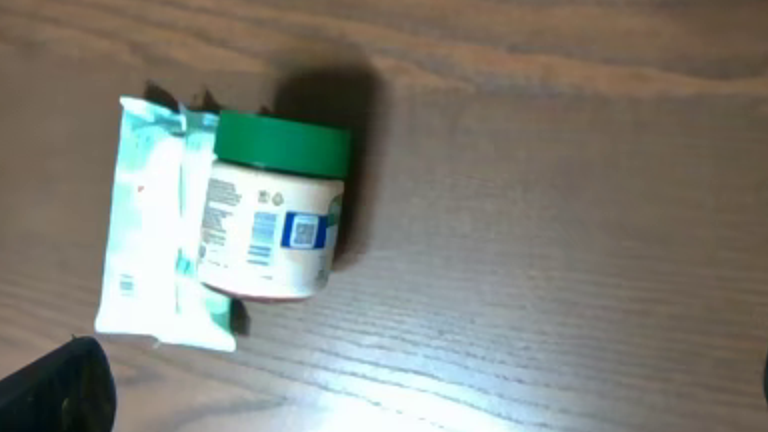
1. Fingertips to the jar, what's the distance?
209 mm
